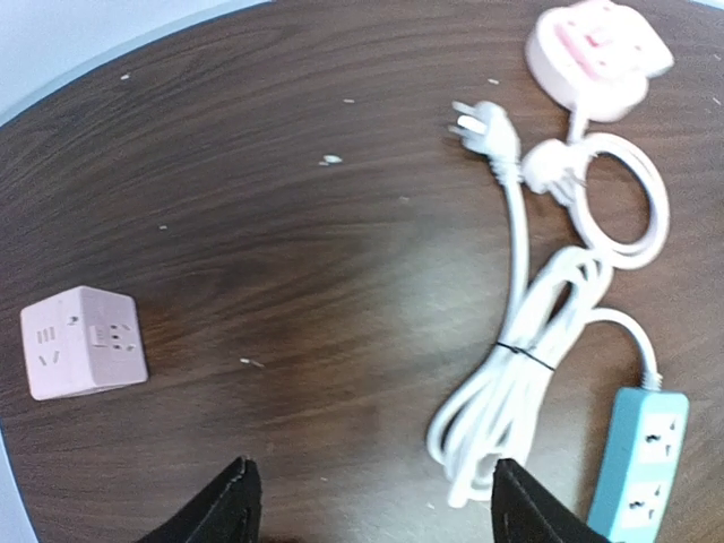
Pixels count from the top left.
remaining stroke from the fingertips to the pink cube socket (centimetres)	7.8
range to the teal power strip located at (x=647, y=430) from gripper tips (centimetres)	21.3
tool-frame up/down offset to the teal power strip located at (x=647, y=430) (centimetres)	down 8.2
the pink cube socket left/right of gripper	left
